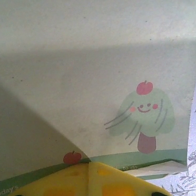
Question: Follow the gripper's pointing line: does it get within 2 centimeters of the pale-green paper notebook at x=70, y=73? Write 1 for yes and 0 for no.
Answer: 0

Question: Quick check: fingertips to the pale-green paper notebook at x=70, y=73, along the approach axis, how far (centimetres)?
Answer: 0.7 centimeters

